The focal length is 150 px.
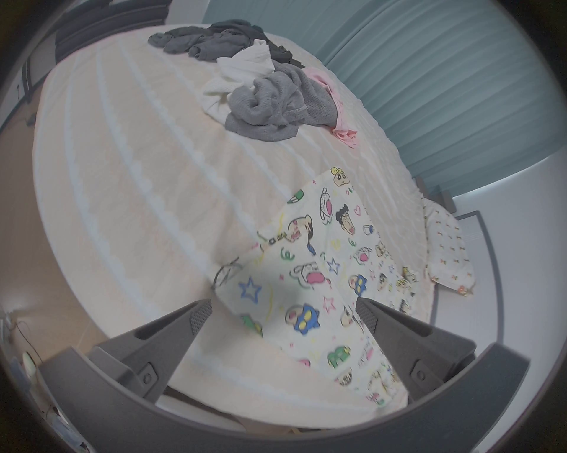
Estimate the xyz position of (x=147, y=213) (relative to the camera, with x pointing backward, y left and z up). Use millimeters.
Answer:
(-133, 147, 14)

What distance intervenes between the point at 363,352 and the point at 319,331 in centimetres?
13.7

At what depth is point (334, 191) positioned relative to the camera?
28.6cm

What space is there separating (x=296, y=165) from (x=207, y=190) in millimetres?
158

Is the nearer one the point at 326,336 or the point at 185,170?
the point at 185,170

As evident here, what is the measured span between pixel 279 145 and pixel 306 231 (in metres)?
0.17

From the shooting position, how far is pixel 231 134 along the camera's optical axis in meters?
0.21

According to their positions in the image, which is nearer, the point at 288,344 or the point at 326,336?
the point at 288,344

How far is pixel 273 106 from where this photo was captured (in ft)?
0.70

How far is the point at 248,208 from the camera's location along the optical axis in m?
0.20

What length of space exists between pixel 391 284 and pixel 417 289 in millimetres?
211

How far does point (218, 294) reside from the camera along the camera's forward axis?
13.8cm

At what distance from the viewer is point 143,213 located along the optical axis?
13.1 centimetres

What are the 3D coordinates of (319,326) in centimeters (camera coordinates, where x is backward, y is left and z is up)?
(-18.8, -5.3, -14.0)

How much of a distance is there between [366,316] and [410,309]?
0.52 m

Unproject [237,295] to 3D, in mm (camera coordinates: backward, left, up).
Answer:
(-143, 44, -69)

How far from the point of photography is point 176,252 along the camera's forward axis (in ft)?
0.47

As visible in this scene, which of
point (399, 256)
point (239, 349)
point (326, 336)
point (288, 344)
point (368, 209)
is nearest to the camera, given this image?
point (239, 349)

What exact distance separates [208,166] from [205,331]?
0.20 meters

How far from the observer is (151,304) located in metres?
0.12

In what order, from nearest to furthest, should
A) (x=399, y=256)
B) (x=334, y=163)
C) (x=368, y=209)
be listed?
1. (x=334, y=163)
2. (x=368, y=209)
3. (x=399, y=256)

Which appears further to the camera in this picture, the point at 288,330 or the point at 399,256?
the point at 399,256

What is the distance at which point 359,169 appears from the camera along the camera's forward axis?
15.62 inches
